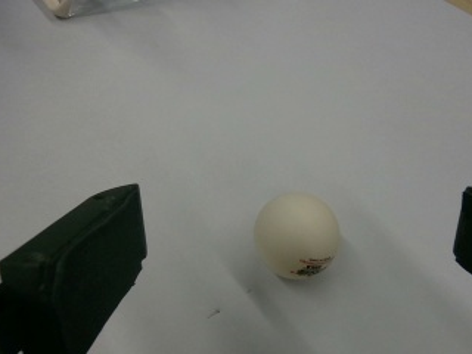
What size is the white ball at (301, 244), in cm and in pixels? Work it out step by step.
True size ≈ 3.6 cm
Edges: (278, 198), (316, 274)
Size in the image = sqrt((316 - 278)^2 + (274 - 198)^2) = 85 px
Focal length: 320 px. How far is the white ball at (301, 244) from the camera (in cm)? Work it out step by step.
Depth = focal length * true size / size in the image = 320 * 3.6 / 85 = 13.6 cm
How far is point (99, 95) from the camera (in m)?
0.213
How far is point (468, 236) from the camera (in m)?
0.085
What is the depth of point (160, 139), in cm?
19.8
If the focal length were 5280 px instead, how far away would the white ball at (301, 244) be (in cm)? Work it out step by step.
Depth = focal length * true size / size in the image = 5280 * 3.6 / 85 = 223.6 cm
